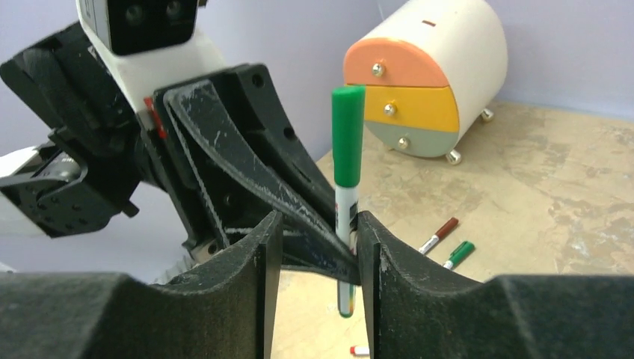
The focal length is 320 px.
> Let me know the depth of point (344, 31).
The depth of point (344, 31) is 76.2 cm.
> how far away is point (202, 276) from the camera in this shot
Point (202, 276) sits 7.4 cm from the camera.
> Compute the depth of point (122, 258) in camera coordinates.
Point (122, 258) appears at a camera distance of 68.0 cm.
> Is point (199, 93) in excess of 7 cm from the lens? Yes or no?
yes
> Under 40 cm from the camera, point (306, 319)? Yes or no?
no
